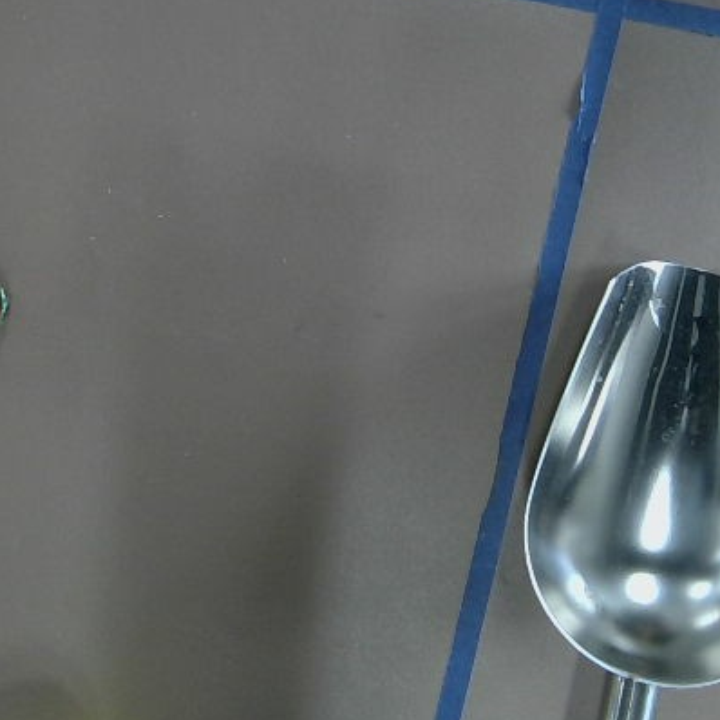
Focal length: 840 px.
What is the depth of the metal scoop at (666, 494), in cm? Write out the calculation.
Actual size ≈ 14.9 cm
Endpoints: (666, 265), (666, 686)
Size in the image = 686 − 265 = 421 px
Depth = focal length × actual size / size in the image = 840 × 14.9 / 421 = 29.7 cm
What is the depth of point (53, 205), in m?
0.342
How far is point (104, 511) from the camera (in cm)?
34.5
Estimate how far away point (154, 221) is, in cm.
33.9
